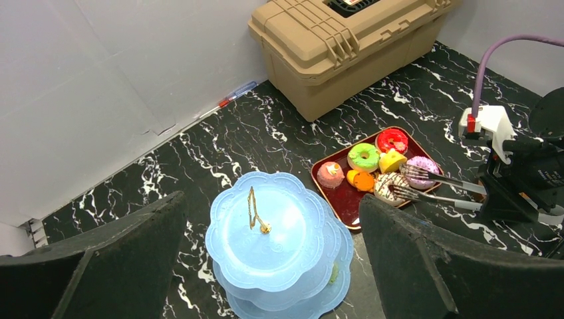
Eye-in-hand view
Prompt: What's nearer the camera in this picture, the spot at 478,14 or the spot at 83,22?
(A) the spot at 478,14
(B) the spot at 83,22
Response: B

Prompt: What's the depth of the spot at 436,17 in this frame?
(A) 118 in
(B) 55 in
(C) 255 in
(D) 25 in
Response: D

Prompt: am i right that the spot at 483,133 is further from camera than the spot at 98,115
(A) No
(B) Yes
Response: A

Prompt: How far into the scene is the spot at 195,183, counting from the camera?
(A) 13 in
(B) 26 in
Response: B

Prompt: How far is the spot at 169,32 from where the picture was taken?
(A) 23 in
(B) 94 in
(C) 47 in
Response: A

